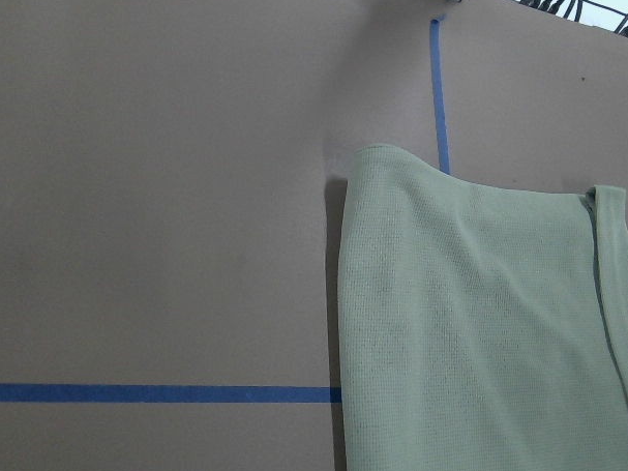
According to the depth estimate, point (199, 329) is 310 millimeters from the camera.
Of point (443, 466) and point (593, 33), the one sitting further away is point (593, 33).
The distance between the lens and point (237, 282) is 327 millimeters.
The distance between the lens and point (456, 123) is 438 millimeters.
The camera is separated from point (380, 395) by 327 millimeters.
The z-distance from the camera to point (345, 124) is 398 millimeters.
